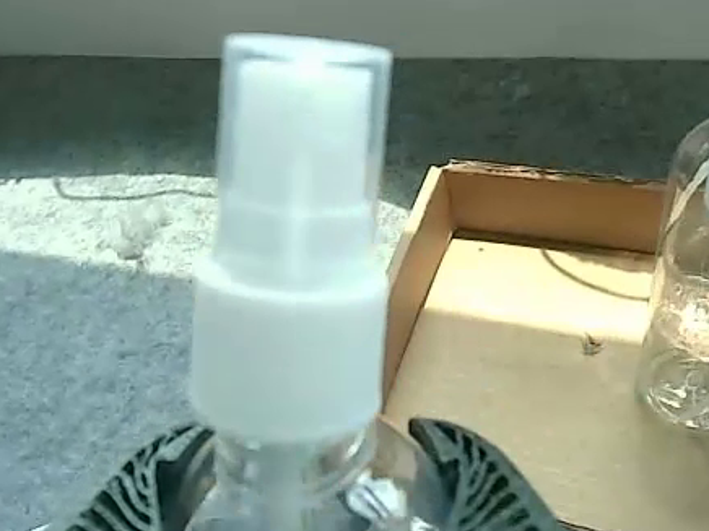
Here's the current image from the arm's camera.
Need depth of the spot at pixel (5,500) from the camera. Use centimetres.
around 31.6 centimetres

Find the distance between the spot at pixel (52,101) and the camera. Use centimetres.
around 51.4 centimetres

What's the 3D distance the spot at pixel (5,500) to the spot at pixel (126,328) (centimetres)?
around 9.6 centimetres

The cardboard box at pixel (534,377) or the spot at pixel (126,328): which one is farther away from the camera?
the spot at pixel (126,328)

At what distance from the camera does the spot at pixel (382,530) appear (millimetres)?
around 92 millimetres

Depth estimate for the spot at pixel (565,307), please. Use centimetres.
around 32.2 centimetres

